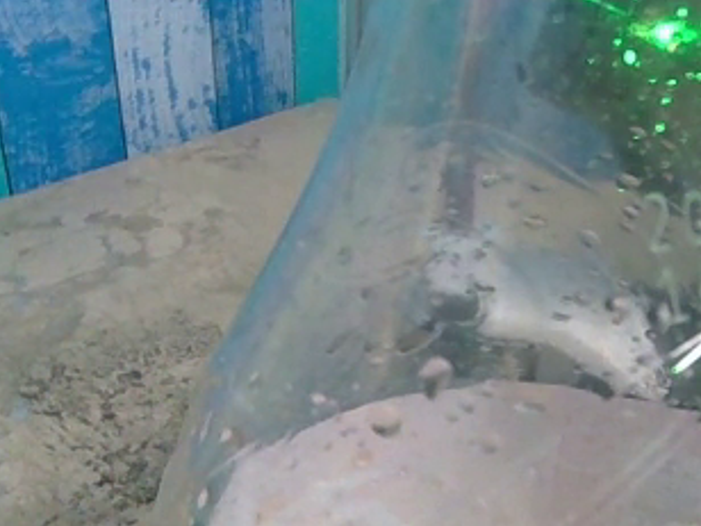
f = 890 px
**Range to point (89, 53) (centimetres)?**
65.9 centimetres.

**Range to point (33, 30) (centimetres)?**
62.2 centimetres.

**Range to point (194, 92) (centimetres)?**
74.2 centimetres.

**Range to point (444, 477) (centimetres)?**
7.3 centimetres.

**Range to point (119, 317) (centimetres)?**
47.4 centimetres.

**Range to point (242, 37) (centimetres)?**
76.6 centimetres.

